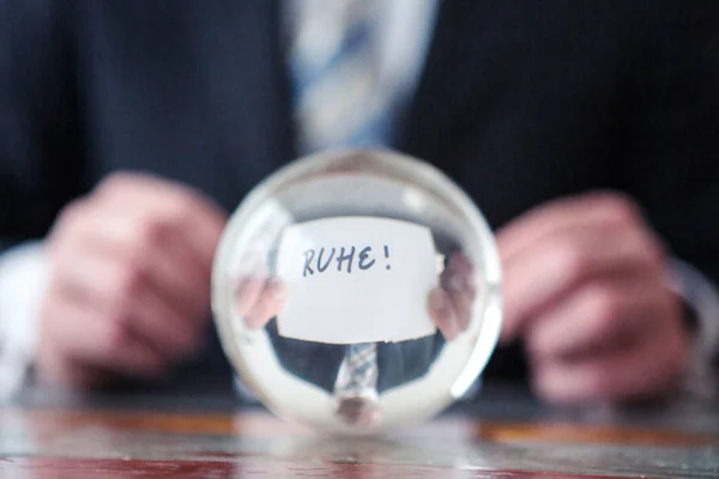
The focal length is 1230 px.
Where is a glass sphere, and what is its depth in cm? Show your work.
Pixel: (358, 291)
Opposite edges: (212, 284), (500, 298)
Size in pixels = sqrt((500 - 212)^2 + (298 - 284)^2) = 288 px
Actual size ≈ 9.0 cm
Distance = focal length * actual size / size in pixels = 1230 * 9.0 / 288 = 38.4 cm
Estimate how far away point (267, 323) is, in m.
0.383
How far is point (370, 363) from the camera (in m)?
0.376
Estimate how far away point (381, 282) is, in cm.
37.6
